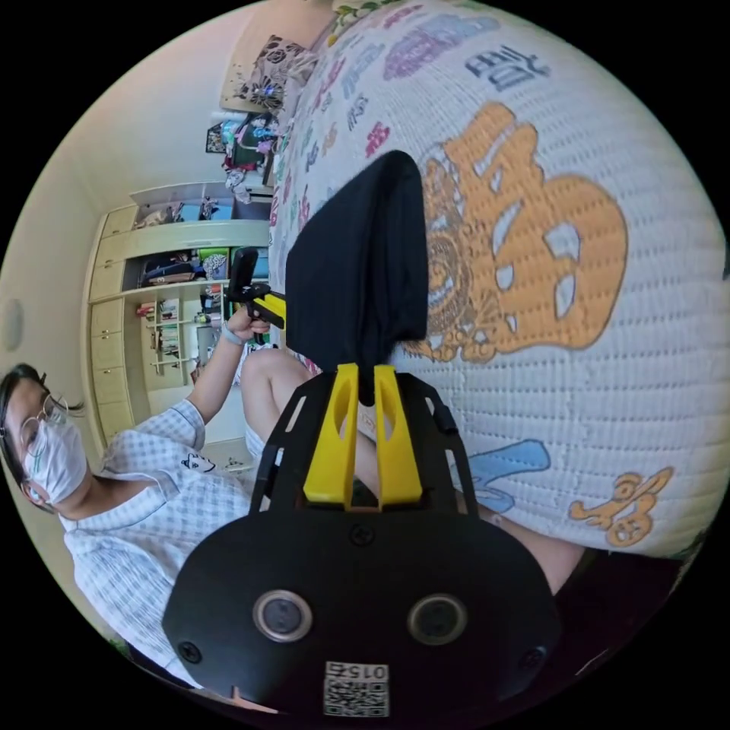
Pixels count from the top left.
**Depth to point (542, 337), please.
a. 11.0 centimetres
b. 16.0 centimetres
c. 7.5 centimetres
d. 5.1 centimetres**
c. 7.5 centimetres

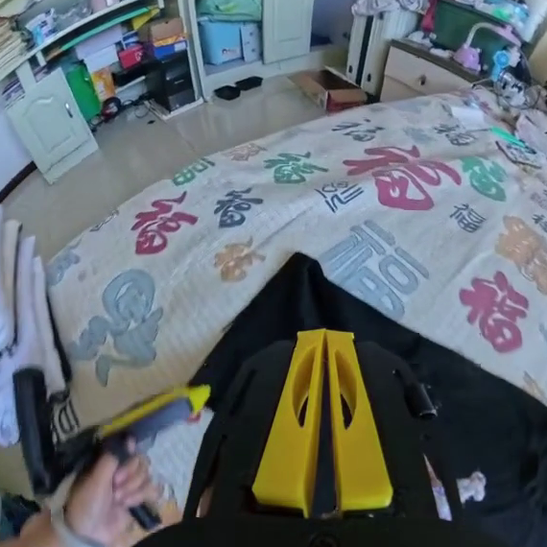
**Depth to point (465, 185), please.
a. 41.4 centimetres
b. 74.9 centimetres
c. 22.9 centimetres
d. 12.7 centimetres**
a. 41.4 centimetres

